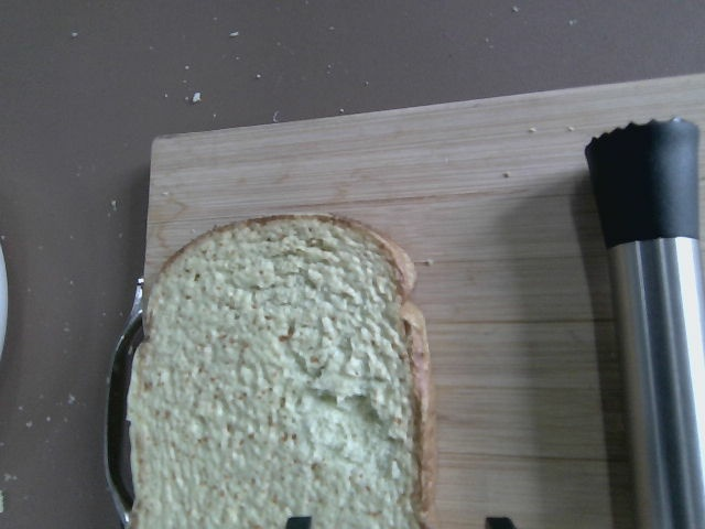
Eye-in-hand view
Point (394, 207) appears at a camera distance of twenty centimetres.
Point (163, 174) appears at a camera distance of twenty-three centimetres.
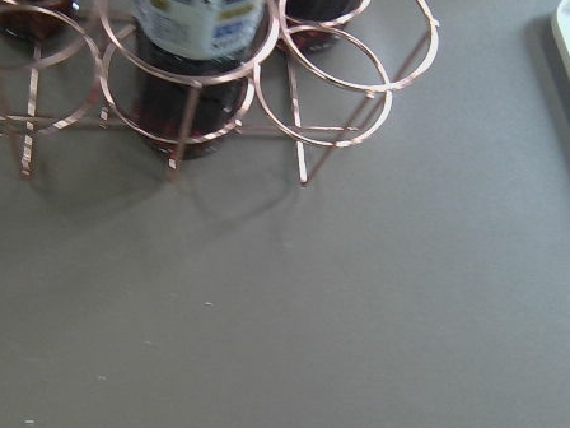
Point (126, 291) appears at a camera distance of thirty-four centimetres.
Point (411, 363) appears at a camera distance of thirty-eight centimetres.
